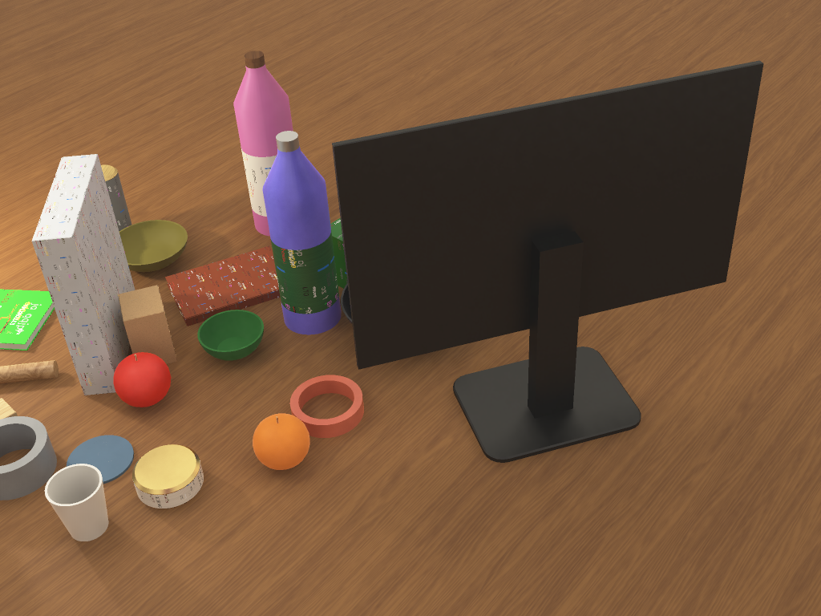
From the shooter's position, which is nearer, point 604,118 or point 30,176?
point 604,118

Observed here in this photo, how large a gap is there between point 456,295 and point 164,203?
2.681 feet

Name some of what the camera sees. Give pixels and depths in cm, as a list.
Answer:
- monitor (543, 239): 121.1 cm
- bottle (301, 240): 143.1 cm

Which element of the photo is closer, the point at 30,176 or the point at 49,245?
the point at 49,245

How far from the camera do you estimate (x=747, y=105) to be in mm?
1188

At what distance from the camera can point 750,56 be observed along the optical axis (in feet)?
7.199

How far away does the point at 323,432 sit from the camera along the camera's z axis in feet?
4.456

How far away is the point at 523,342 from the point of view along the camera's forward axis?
58.88 inches

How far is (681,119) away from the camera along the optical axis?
3.844 ft

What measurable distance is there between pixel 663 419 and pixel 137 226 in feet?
3.041

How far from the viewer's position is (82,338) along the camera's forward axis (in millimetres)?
1392

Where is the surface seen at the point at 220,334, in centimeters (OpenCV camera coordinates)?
(-28.4, 3.9, 153.1)

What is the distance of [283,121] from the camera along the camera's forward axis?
1.631 m

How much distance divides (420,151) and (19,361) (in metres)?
0.770

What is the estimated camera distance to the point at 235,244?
1.736 meters

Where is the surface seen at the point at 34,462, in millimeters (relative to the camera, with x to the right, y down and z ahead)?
(-476, 196, 1299)

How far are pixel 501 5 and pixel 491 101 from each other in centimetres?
50.3

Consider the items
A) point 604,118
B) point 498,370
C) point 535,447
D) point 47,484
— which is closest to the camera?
point 604,118
